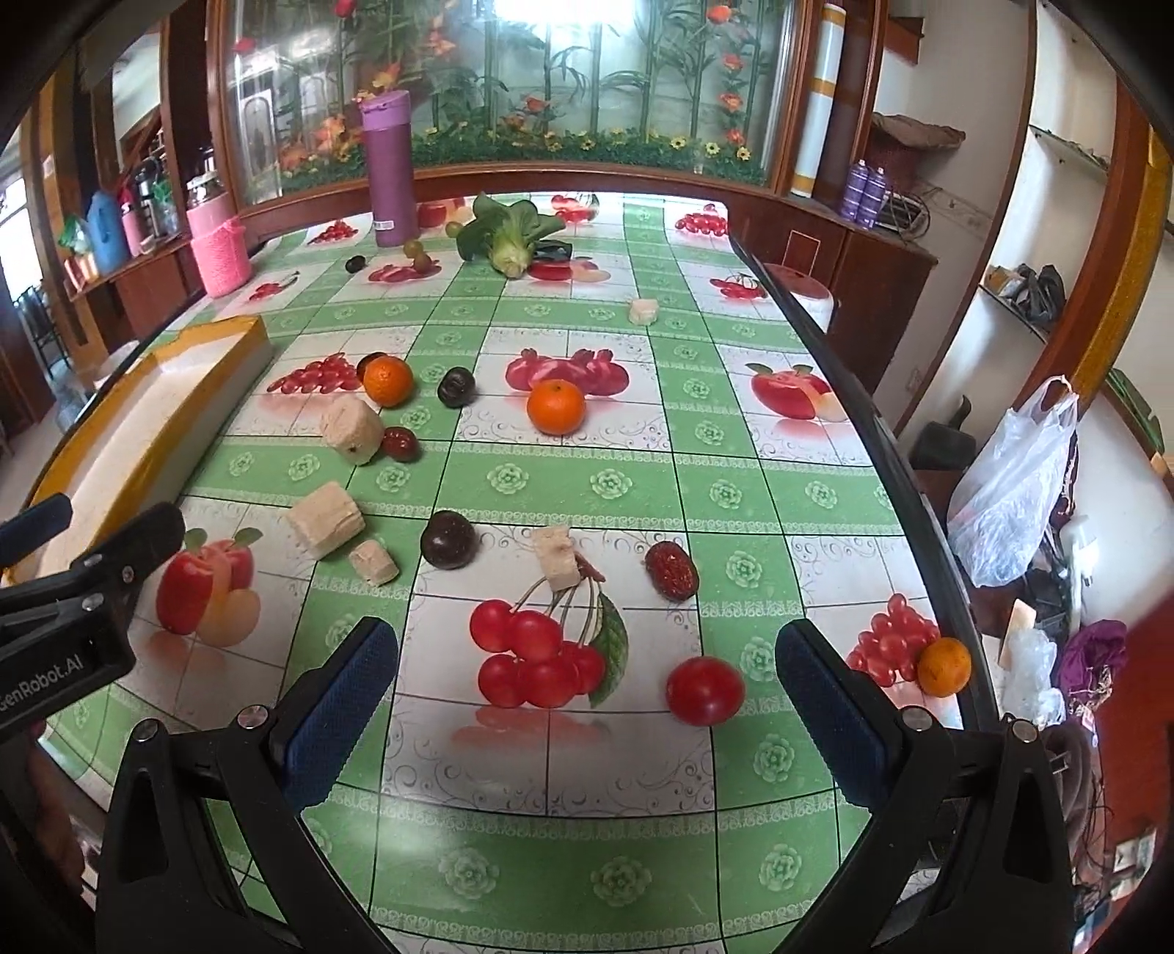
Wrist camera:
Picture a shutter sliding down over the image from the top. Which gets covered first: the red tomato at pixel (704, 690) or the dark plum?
The dark plum

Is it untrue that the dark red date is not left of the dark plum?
No

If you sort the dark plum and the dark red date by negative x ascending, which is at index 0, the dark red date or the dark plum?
The dark red date

